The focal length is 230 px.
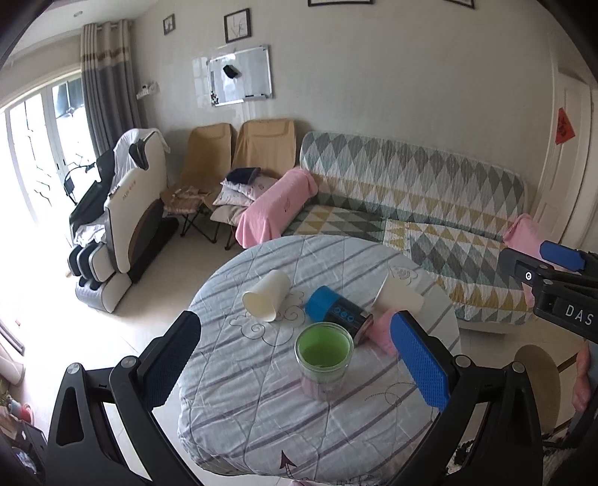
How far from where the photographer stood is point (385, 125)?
4.140 feet

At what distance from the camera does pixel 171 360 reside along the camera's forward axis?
7.6 centimetres

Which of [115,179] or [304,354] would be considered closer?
[304,354]

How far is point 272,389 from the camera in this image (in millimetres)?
313

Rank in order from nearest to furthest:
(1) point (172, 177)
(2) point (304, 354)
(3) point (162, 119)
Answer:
1. (2) point (304, 354)
2. (3) point (162, 119)
3. (1) point (172, 177)

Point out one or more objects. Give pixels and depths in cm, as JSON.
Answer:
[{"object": "massage chair", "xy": [123, 217], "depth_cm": 126.0}, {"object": "patterned sofa", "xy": [411, 194], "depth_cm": 122.3}, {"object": "round table", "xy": [262, 411], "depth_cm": 28.3}, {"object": "white paper cup", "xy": [266, 295], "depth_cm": 39.1}]

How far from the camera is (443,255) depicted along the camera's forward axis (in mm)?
1008

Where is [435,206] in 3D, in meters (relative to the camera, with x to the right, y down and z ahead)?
(0.850, -0.238, 1.182)

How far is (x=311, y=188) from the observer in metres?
1.418

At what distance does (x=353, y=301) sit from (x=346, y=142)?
1182 mm

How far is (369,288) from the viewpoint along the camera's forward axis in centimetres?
46.6

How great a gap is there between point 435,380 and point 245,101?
190.0 centimetres

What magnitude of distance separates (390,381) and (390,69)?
5.114 feet

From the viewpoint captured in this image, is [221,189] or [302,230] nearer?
[302,230]

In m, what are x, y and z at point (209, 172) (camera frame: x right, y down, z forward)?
(-0.719, -0.632, 1.817)

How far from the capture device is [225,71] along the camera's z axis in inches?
52.64

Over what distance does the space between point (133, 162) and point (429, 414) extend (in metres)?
2.160

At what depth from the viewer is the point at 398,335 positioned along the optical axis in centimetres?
9.9
